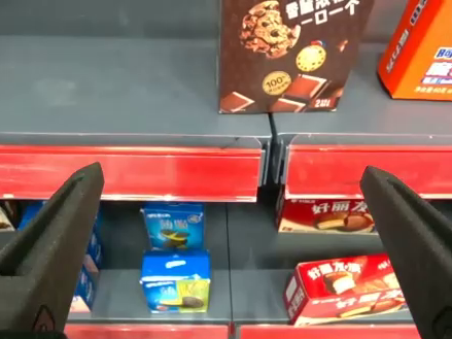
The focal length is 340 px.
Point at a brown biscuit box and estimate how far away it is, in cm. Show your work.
Location: (290, 39)
Edge pixels: (219, 56), (355, 56)
Apparent span = 355 - 219 = 136 px
Actual span ≈ 8.4 cm
Distance from the camera = focal length × actual span / apparent span = 340 × 8.4 / 136 = 21.0 cm
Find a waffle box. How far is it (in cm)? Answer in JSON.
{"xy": [339, 289], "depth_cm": 44.1}
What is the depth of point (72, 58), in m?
0.29
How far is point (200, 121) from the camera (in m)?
0.23
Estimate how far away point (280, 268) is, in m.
0.56
